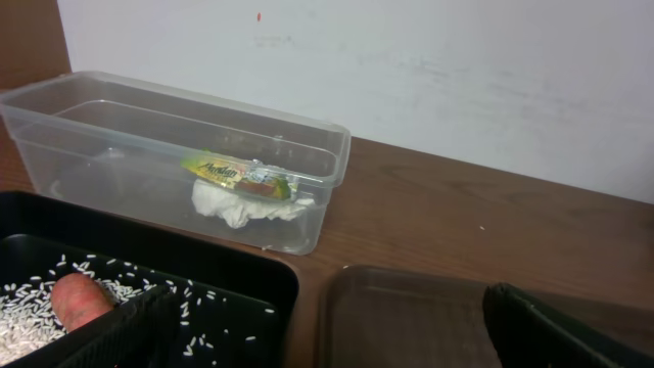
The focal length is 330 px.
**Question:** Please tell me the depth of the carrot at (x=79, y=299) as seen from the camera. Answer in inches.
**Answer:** 8.5 in

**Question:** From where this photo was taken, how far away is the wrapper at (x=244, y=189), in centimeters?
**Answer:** 28.9 cm

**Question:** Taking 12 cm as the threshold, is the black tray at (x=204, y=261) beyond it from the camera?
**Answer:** yes

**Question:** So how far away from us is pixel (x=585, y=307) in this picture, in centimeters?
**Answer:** 34.3 cm

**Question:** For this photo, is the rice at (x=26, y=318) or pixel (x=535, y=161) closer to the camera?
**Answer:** the rice at (x=26, y=318)

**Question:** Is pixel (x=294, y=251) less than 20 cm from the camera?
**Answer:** no

